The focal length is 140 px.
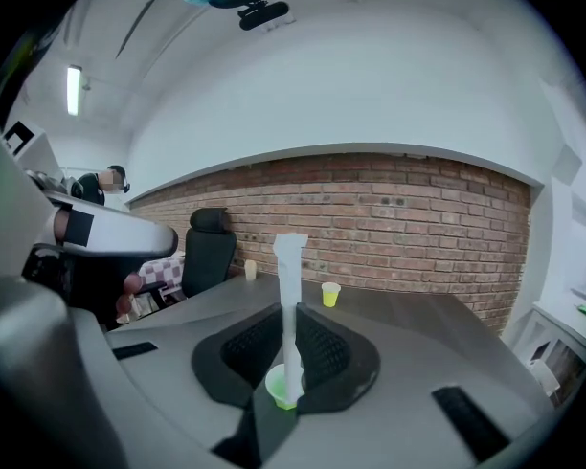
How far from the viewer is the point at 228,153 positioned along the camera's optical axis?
0.711 metres

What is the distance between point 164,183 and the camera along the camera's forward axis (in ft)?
3.334

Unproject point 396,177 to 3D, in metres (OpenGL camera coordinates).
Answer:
(0.473, 0.257, -0.555)

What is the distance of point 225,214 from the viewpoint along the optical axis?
0.841 m

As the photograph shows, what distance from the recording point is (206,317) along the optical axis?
401 millimetres

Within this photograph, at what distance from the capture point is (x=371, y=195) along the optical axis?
60.5cm

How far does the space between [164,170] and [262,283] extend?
138.4 centimetres

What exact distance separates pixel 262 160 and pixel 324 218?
1.462 ft

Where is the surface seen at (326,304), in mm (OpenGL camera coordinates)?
(125, -266, -513)

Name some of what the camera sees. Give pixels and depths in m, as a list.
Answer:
- white straw [291,293]: 0.103 m

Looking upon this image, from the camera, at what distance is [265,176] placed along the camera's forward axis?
2.566 feet

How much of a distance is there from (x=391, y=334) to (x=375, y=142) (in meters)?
0.667

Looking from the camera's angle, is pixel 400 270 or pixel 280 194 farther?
pixel 280 194

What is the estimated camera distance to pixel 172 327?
1.043ft

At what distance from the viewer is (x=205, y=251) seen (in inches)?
32.31

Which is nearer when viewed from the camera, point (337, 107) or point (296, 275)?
point (296, 275)

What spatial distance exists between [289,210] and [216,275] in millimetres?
552

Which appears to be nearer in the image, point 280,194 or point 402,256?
point 402,256
